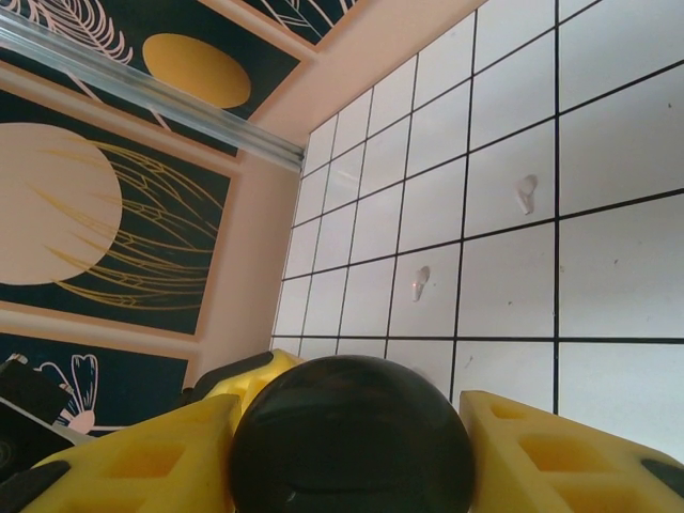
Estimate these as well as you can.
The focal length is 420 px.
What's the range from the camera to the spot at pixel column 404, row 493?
Roughly 7.3 cm from the viewpoint.

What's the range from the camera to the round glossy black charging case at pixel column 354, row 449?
Roughly 7.5 cm from the viewpoint.

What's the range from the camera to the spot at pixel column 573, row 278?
Roughly 32.5 cm from the viewpoint.

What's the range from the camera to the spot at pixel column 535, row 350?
Roughly 33.5 cm from the viewpoint.

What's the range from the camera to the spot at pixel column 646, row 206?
Roughly 29.6 cm from the viewpoint.

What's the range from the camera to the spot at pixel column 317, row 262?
Roughly 67.1 cm from the viewpoint.

